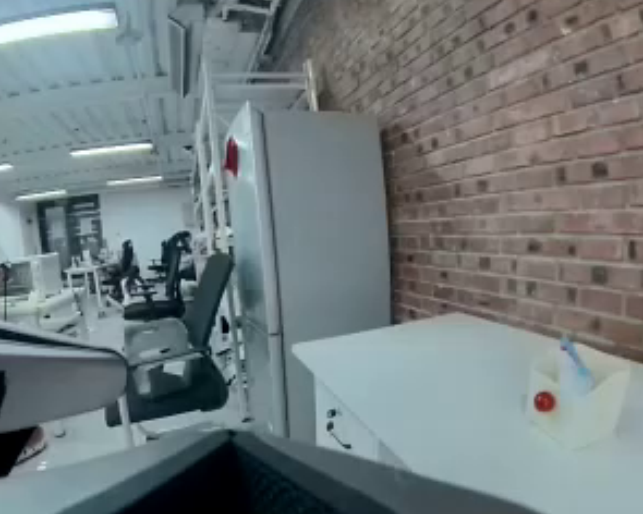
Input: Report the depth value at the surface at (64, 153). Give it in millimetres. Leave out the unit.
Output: 3284
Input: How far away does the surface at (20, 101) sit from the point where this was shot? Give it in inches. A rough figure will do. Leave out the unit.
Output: 92
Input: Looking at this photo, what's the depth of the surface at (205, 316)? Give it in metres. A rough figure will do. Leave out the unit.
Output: 1.16
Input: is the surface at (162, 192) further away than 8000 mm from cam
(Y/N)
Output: N.
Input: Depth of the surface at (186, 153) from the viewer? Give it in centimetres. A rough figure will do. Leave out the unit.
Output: 395
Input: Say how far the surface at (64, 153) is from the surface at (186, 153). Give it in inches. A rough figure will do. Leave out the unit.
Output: 64
